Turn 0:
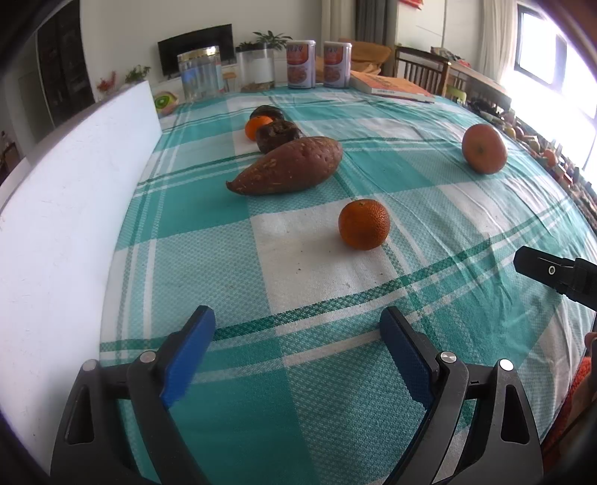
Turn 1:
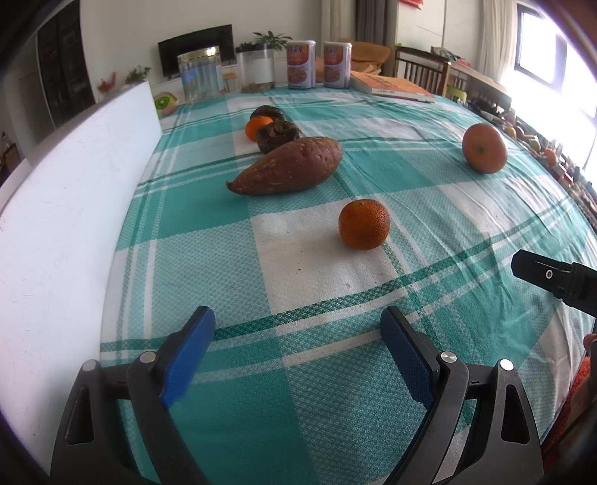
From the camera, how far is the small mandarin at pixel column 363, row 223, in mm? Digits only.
129
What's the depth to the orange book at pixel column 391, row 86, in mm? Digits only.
417
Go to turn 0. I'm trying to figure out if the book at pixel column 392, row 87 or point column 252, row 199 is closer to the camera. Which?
point column 252, row 199
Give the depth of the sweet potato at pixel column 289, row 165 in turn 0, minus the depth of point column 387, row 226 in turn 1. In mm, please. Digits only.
27
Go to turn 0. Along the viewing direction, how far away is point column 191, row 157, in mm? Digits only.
230
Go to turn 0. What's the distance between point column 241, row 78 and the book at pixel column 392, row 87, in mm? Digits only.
349
